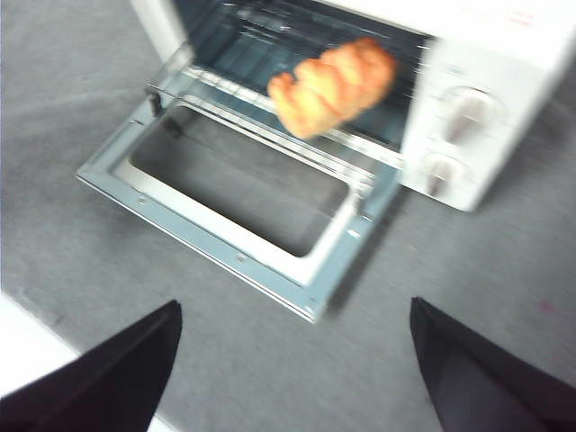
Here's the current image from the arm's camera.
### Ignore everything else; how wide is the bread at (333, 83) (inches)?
About 2.3 inches.

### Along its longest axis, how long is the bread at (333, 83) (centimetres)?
About 10.7 centimetres.

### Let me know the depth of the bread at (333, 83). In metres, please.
About 0.338 metres.

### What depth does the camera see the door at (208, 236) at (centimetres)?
About 39.2 centimetres.

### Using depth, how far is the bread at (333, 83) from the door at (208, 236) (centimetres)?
About 18.2 centimetres.

